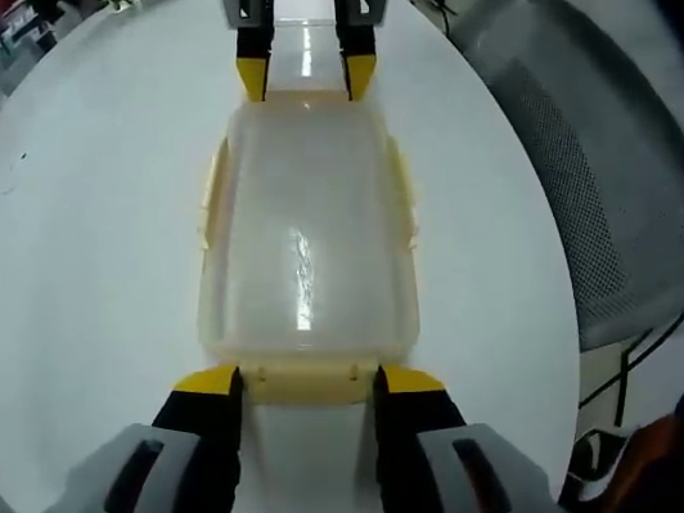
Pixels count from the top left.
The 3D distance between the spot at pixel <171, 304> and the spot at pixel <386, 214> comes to 12.9 cm.
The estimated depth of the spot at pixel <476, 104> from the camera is 21.2 cm.
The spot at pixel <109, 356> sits 11.1 cm from the camera.
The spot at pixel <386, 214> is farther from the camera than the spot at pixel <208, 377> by 5.6 cm.
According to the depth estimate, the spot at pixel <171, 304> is 12.8 cm from the camera.
